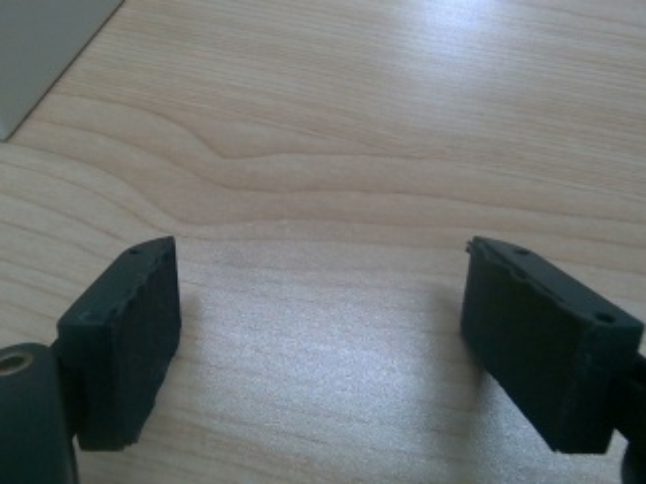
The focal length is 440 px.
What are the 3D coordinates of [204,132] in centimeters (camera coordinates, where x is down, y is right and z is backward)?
(-3.5, -3.8, -13.7)

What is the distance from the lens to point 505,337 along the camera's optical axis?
7.9 centimetres

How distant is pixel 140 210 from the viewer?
12.2 cm

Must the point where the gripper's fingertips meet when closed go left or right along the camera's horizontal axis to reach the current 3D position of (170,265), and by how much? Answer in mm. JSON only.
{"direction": "left", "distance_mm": 30}

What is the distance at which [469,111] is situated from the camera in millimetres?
149

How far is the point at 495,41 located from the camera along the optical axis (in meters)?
0.167

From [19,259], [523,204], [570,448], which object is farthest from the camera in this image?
[523,204]

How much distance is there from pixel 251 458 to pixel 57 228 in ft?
0.266

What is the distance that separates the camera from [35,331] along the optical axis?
0.337 ft

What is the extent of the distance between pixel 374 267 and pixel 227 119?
0.222 ft

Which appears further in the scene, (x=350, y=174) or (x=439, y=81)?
(x=439, y=81)

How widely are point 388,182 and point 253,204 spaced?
1.61 inches

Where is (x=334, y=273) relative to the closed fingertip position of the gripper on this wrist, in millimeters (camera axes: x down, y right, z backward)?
(2, 4, -5)

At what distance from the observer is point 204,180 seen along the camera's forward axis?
0.421 feet

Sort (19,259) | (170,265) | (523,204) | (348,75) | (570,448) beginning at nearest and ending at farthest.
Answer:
(570,448)
(170,265)
(19,259)
(523,204)
(348,75)

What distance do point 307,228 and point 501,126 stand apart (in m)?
0.074

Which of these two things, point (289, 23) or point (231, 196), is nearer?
point (231, 196)

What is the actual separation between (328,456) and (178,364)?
40mm

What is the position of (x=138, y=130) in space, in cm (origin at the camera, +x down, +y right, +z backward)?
(-3.6, -5.9, -13.5)

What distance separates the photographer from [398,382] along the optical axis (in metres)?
0.106

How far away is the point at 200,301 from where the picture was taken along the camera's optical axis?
0.363 ft

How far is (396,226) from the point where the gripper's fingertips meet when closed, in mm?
28

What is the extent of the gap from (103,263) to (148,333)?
0.049 m

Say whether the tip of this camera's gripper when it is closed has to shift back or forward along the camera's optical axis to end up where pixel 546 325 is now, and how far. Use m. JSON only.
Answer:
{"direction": "back", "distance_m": 0.044}

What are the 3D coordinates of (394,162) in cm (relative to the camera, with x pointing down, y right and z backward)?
(-2.4, 2.2, -13.7)

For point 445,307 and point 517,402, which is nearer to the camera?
point 517,402

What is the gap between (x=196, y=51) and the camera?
15.5 centimetres
